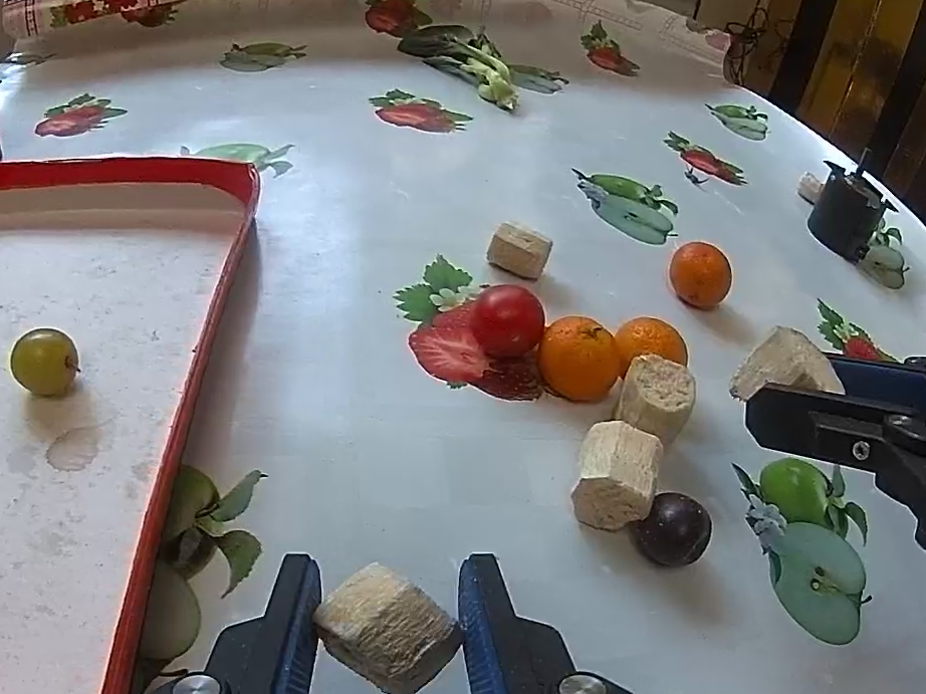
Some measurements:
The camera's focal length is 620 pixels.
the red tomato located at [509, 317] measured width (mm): 30
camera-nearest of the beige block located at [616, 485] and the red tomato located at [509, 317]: beige block
